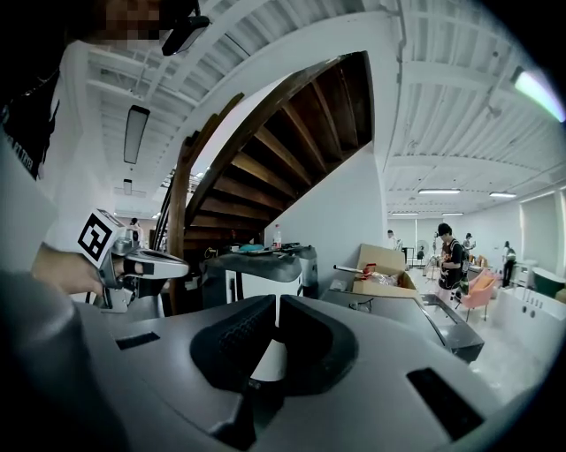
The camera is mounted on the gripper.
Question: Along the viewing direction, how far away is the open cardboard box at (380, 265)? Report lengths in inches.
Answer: 52 inches.

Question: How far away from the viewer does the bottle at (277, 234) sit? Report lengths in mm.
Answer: 1041 millimetres.

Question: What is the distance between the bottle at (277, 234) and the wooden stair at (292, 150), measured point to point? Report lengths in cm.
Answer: 90 centimetres.

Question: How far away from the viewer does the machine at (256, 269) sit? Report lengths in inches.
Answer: 28 inches.

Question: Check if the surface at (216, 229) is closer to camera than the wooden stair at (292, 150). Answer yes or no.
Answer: No.

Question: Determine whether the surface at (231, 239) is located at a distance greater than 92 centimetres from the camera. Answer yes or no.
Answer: Yes.

